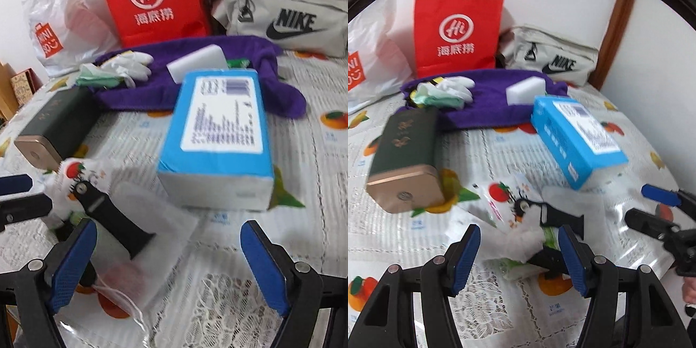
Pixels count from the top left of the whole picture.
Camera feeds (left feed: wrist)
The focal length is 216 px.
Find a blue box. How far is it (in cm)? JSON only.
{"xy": [219, 122], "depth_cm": 17.9}
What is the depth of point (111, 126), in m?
0.32
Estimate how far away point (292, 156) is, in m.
0.21
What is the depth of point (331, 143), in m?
0.20
